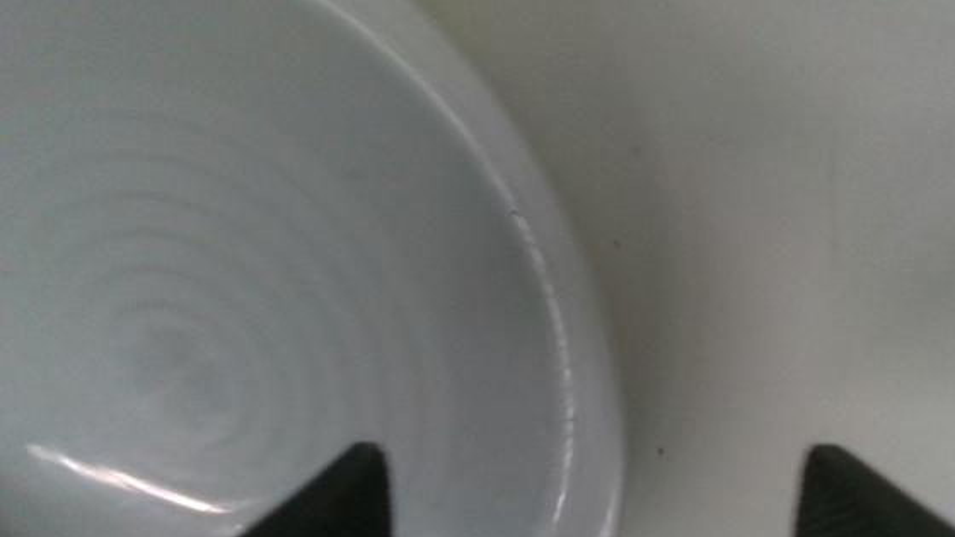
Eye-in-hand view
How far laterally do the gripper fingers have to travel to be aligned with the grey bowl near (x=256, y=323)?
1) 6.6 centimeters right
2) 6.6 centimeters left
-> 2
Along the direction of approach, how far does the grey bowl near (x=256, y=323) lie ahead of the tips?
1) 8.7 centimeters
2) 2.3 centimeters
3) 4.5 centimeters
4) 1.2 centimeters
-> 3
